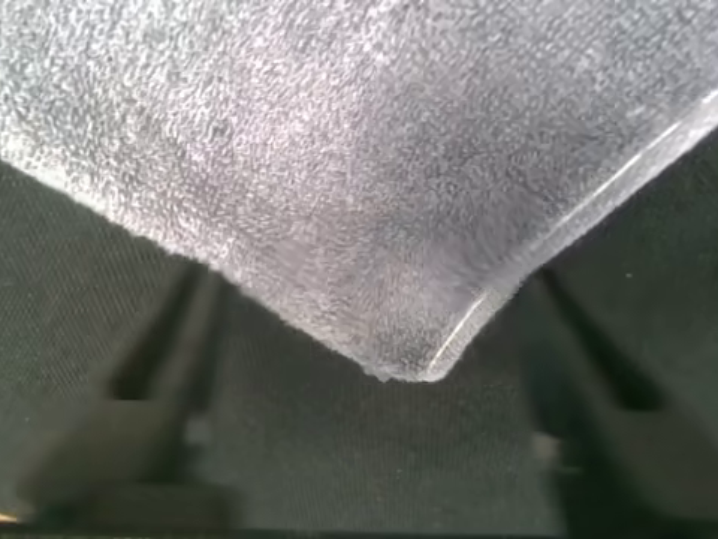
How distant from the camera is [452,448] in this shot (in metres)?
0.172

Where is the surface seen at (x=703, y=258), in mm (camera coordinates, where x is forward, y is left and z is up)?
(129, -88, 3)

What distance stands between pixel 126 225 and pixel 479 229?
8.2 centimetres

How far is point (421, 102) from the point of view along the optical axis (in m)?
0.099

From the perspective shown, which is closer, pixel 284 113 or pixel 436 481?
pixel 284 113

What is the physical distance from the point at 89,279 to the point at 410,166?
89 mm

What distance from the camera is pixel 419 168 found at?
0.351ft

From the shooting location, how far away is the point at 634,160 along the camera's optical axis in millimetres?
107

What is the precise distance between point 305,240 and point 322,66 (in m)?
0.039

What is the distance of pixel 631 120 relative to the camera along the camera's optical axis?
0.103 meters

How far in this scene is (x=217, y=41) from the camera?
0.297ft

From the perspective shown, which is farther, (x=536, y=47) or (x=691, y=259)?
(x=691, y=259)

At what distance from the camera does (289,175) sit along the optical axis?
10.7 cm

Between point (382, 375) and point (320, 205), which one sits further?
point (382, 375)

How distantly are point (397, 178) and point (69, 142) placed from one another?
0.230 ft

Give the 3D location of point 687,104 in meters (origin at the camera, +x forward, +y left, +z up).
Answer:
(0.102, -0.066, 0.033)

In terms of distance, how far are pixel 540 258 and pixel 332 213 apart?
5.0 cm

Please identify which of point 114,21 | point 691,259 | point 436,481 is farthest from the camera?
point 436,481

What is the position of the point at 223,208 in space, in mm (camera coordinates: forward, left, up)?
(109, 31, 14)

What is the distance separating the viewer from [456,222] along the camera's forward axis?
11.4cm

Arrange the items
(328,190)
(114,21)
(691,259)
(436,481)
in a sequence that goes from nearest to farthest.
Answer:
(114,21) → (328,190) → (691,259) → (436,481)

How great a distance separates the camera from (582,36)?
9.4cm

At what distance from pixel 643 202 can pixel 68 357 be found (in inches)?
6.44
